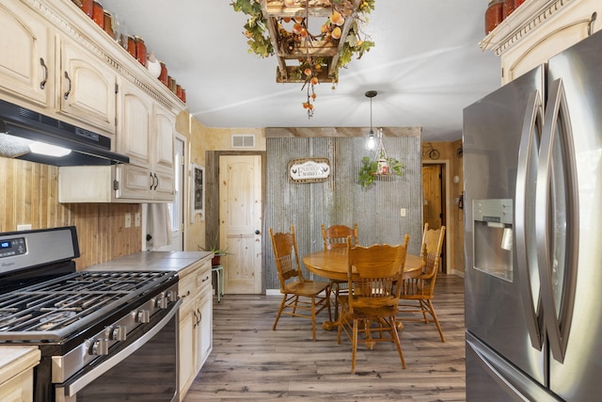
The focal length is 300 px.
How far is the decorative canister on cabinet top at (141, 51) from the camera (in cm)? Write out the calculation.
Opposite edges: (140, 37), (142, 65)
Real size ≈ 18.4 cm
Size in the image = √((142 - 140)² + (65 - 37)²) = 28 px
Distance from the camera = focal length · real size / size in the image = 300 · 18.4 / 28 = 197.1 cm
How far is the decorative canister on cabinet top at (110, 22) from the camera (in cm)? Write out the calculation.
Opposite edges: (104, 9), (115, 38)
Real size ≈ 17.2 cm
Size in the image = √((115 - 104)² + (38 - 9)²) = 31 px
Distance from the camera = focal length · real size / size in the image = 300 · 17.2 / 31 = 166.5 cm
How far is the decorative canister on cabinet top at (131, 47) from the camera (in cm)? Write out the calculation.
Opposite edges: (128, 36), (135, 58)
Real size ≈ 14.7 cm
Size in the image = √((135 - 128)² + (58 - 36)²) = 23 px
Distance from the camera = focal length · real size / size in the image = 300 · 14.7 / 23 = 191.7 cm
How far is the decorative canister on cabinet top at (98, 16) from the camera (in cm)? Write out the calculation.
Opposite edges: (94, 0), (102, 28)
Real size ≈ 15.6 cm
Size in the image = √((102 - 94)² + (28 - 0)²) = 29 px
Distance from the camera = focal length · real size / size in the image = 300 · 15.6 / 29 = 161.4 cm
